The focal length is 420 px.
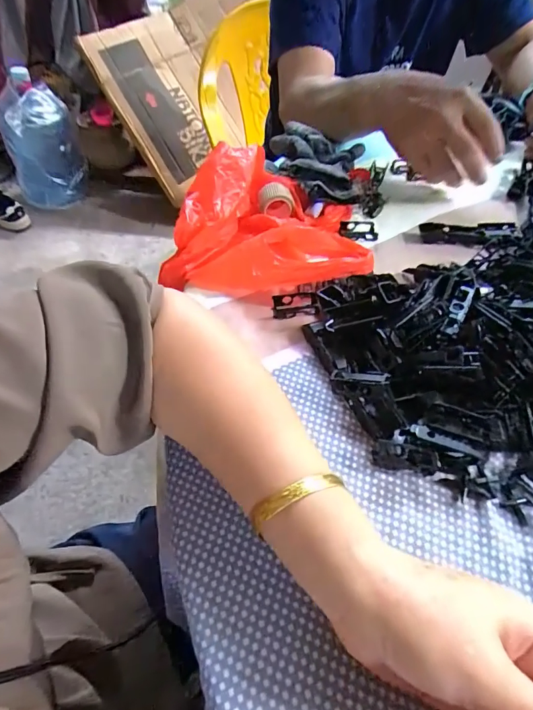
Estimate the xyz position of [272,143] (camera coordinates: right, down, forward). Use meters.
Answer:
(0.007, -0.257, 0.516)

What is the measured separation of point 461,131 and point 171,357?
0.38m

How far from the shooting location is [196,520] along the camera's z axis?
0.25 meters

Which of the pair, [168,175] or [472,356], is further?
[168,175]

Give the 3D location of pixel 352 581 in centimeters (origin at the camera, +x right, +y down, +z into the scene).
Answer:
(3.7, 9.8, 18.4)

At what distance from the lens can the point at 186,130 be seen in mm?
1815

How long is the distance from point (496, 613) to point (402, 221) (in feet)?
1.29

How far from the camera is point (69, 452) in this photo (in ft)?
3.76

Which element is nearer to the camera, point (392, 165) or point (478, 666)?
point (478, 666)

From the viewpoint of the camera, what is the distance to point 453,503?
0.26 m

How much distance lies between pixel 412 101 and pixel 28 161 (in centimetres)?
200.3

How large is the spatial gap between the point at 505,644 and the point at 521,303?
0.25 metres

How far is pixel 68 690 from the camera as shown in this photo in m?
0.33

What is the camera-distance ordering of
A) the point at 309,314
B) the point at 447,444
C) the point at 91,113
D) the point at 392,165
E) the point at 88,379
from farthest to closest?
the point at 91,113
the point at 392,165
the point at 309,314
the point at 447,444
the point at 88,379

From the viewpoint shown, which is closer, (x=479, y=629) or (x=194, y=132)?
(x=479, y=629)

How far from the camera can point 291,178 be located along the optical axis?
1.472 feet

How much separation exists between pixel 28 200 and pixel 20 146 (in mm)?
229

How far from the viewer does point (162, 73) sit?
2.23m

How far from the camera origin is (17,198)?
6.568ft

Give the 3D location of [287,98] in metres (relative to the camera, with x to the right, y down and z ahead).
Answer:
(0.031, -0.379, 0.627)

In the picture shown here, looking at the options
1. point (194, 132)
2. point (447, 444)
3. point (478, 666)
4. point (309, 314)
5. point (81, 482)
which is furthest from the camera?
point (194, 132)

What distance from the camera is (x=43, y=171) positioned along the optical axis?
195.6cm

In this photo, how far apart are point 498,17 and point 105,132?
176.2 centimetres
